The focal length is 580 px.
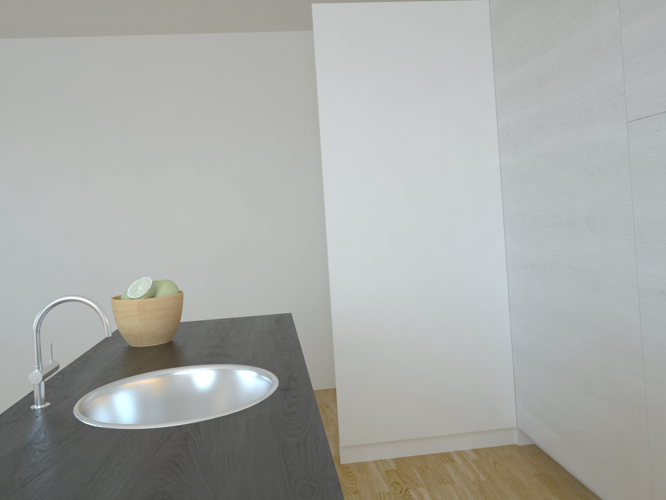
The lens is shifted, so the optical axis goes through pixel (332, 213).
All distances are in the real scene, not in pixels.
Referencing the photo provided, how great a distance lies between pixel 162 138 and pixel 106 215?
69 cm

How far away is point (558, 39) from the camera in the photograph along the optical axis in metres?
2.42

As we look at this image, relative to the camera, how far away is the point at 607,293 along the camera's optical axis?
7.19 ft

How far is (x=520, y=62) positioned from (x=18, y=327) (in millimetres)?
3729

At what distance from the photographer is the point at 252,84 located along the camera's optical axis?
4301 mm

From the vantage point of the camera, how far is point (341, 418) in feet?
9.78

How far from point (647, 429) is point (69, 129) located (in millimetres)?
3915

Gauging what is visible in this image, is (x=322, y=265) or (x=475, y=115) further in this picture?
(x=322, y=265)

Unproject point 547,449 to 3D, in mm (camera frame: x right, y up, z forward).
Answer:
(1028, -1131, 2761)

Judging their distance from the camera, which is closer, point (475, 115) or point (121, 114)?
point (475, 115)

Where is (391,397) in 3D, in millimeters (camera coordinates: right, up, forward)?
(305, -961, 3014)

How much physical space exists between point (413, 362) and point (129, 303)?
1.81 meters

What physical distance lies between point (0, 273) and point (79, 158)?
98cm

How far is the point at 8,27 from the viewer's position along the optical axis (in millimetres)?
3886

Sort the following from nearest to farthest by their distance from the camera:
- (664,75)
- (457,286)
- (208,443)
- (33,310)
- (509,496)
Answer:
(208,443) → (664,75) → (509,496) → (457,286) → (33,310)

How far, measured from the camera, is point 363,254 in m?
3.01

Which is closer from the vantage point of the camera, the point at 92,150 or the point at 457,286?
the point at 457,286

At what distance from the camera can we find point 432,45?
3063 mm

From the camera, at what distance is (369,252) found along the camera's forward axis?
9.88 ft

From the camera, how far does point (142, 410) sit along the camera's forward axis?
130cm

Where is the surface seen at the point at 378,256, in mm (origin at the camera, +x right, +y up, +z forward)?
(237, -223, 3016)

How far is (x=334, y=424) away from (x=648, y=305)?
2184 mm

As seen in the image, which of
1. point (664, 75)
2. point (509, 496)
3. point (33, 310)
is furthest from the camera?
point (33, 310)
